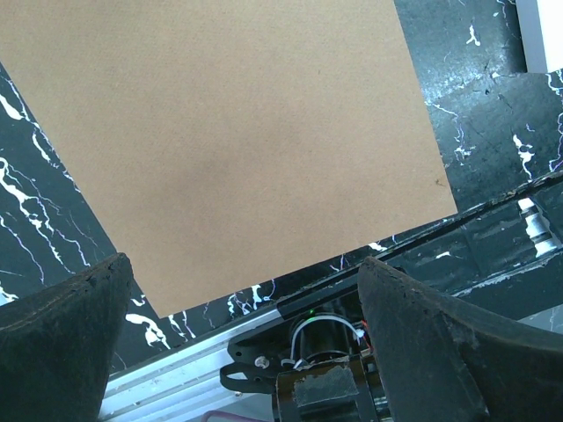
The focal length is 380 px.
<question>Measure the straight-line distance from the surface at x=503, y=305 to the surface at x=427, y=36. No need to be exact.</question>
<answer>0.26 m</answer>
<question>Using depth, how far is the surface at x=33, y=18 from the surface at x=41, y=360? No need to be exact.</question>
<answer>0.32 m</answer>
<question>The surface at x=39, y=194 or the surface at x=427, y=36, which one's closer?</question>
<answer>the surface at x=427, y=36</answer>
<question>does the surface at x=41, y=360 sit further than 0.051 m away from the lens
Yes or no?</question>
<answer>yes</answer>
